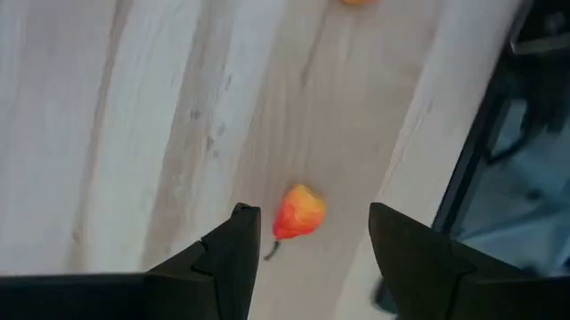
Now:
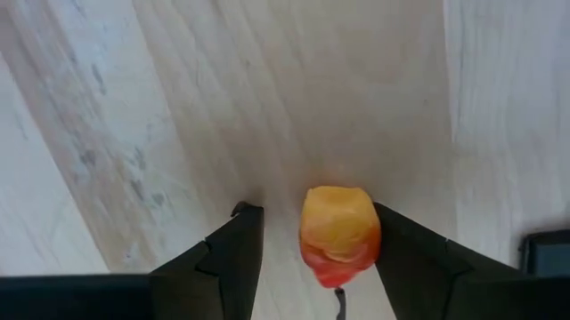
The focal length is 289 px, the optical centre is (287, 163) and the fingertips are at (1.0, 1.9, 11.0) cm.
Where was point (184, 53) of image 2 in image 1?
[277, 91]
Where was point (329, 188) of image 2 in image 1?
[304, 192]
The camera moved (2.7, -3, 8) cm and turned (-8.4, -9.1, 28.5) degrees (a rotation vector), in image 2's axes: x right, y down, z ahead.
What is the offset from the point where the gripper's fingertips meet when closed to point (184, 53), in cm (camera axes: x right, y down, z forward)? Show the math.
Same point in image 1: (277, 91)
Lens distortion: small
Corrected for the turn = (277, 91) rotated by (8.4, 9.1, -28.5) degrees = (276, 49)
Shift in x = 276 - 184 = 92 px
Pixels from centre = 276 - 287 = -11 px
Depth = (focal length * move right - pixels from centre * move ahead) / shift = (289 * 2.7 - (-11) * 8) / 92 = (780.3 - (-88)) / 92 = 868.3 / 92 = 9.4 cm
Right of the camera = (x - centre x) * depth / focal length = (184 - 287) * 9.4 / 289 = -3.4 cm
Down from the camera = (y - centre y) * depth / focal length = (53 - 163) * 9.4 / 289 = -3.6 cm
From the fingertips = (right, down, depth) - fingertips = (-3.4, -3.6, 9.4) - (1.0, 1.9, 11.0) = (-4.4, -5.5, -1.6) cm
Between the fingers? no
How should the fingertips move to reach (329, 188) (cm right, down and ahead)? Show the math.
Same point in image 1: (304, 192)
Lens distortion: small
Corrected for the turn = (304, 192) rotated by (8.4, 9.1, -28.5) degrees = (351, 128)
Shift in y = 128 - 188 = -60 px
Pixels from centre = 128 - 163 = -35 px
Depth = (focal length * move down - pixels from centre * move ahead) / shift = (289 * (-3) - (-35) * 8) / (-60) = (-867 - (-280)) / (-60) = -587 / (-60) = 9.8 cm
Right of the camera = (x - centre x) * depth / focal length = (329 - 287) * 9.8 / 289 = 1.4 cm
Down from the camera = (y - centre y) * depth / focal length = (188 - 163) * 9.8 / 289 = 0.8 cm
From the fingertips = (right, down, depth) - fingertips = (1.4, 0.8, 9.8) - (1.0, 1.9, 11.0) = (0.4, -1.1, -1.2) cm
Between the fingers? maybe
